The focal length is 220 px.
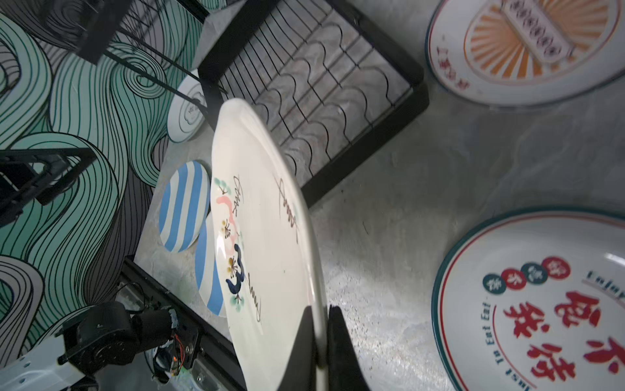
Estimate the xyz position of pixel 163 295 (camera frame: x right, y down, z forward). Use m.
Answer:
(-0.355, 0.217, 0.493)

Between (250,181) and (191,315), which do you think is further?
(191,315)

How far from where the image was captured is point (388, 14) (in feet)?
1.118

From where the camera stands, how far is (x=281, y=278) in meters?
0.130

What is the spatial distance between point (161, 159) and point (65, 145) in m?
0.195

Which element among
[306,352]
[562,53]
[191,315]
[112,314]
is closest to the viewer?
[306,352]

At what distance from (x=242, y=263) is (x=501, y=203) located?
26.2 centimetres

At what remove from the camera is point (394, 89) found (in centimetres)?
29.3

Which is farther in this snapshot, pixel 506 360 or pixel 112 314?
pixel 112 314

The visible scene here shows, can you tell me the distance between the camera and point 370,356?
263mm

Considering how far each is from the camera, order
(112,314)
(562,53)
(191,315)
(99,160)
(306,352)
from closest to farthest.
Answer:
1. (306,352)
2. (562,53)
3. (112,314)
4. (191,315)
5. (99,160)

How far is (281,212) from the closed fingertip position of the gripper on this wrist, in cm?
5.4

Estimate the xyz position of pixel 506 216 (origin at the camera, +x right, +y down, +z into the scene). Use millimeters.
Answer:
(187, 22, 221)

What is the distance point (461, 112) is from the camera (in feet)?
0.861

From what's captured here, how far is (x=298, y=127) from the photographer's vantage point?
36.8 cm

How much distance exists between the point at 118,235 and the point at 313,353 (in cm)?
78.8

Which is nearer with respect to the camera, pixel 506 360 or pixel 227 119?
pixel 227 119

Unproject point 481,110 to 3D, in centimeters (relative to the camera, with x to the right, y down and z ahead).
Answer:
(18.4, -8.8, 25.2)

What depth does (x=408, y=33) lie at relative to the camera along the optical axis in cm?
31.7

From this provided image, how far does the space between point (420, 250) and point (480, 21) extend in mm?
272

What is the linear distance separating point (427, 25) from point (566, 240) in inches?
11.36

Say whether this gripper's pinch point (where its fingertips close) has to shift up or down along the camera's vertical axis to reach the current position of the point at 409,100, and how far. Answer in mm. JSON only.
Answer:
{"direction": "up", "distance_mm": 143}

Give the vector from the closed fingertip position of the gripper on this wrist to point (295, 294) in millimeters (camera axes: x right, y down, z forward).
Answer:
(-12, 0, 22)

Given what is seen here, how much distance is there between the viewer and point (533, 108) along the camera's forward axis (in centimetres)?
22.9

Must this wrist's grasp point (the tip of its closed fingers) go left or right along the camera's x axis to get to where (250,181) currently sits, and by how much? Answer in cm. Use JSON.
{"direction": "left", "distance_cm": 5.0}

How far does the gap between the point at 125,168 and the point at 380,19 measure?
71.4cm

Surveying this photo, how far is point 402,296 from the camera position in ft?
0.848
